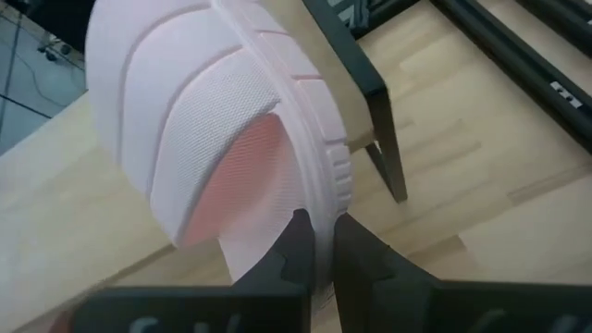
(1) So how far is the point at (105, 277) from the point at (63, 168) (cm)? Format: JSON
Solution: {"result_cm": 13}
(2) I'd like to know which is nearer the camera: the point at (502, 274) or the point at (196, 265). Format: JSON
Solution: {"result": "point at (502, 274)"}
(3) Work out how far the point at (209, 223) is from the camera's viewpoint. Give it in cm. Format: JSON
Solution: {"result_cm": 13}
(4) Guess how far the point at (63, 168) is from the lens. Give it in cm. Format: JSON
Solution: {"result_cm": 27}
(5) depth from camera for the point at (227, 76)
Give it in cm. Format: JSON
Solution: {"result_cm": 10}
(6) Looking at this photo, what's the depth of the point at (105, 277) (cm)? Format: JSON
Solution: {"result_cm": 20}
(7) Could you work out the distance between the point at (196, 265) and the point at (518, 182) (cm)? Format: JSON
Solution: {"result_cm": 34}
